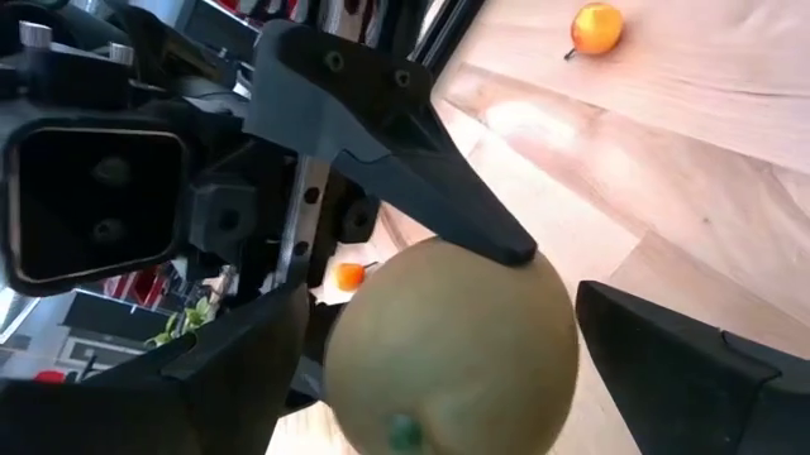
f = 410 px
distance gripper fingertips→the yellow fruit at (451,372) (millimeters)? Answer: roughly 40 mm
